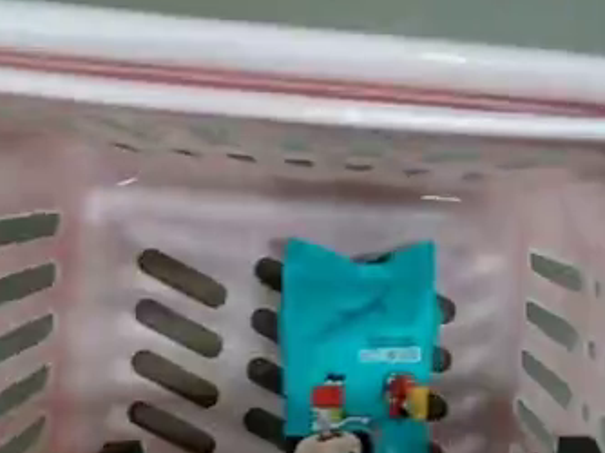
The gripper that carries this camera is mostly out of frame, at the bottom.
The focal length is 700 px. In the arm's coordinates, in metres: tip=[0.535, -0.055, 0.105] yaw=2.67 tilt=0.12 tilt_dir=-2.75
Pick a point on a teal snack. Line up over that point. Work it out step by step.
Teal snack: pixel (359, 321)
Going straight down, the gripper lands at: (353, 366)
Offset right in the picture: about 0.002 m
Offset up in the picture: about 0.013 m
Picture right, in the arm's axes = (cos(yaw), sin(yaw)) = (cos(2.67), sin(2.67)) = (-0.891, 0.454)
Picture up, in the arm's axes = (-sin(yaw), cos(yaw)) = (-0.454, -0.891)
Move = offset right * picture right + offset up * picture up = 0.002 * (-0.891, 0.454) + 0.013 * (-0.454, -0.891) = (-0.008, -0.011) m
Goal = tip + move = (0.535, -0.055) + (-0.008, -0.011) = (0.527, -0.066) m
Distance to move = sqrt((-0.008)^2 + (-0.011)^2) = 0.014 m
Lined up before moving (within 0.02 m)? 0.014 < 0.02, so yes
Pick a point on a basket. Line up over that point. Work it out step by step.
Basket: pixel (57, 189)
Going straight down, the gripper lands at: (353, 366)
Offset right in the picture: about -0.091 m
Offset up in the picture: about 0.056 m
Picture right, in the arm's axes = (cos(yaw), sin(yaw)) = (cos(2.67), sin(2.67)) = (-0.891, 0.454)
Picture up, in the arm's axes = (-sin(yaw), cos(yaw)) = (-0.454, -0.891)
Move = offset right * picture right + offset up * picture up = -0.091 * (-0.891, 0.454) + 0.056 * (-0.454, -0.891) = (0.056, -0.091) m
Goal = tip + move = (0.535, -0.055) + (0.056, -0.091) = (0.591, -0.146) m
Distance to move = sqrt(0.056^2 + (-0.091)^2) = 0.107 m
Lined up before moving (within 0.02 m)? 0.107 >= 0.02, so no
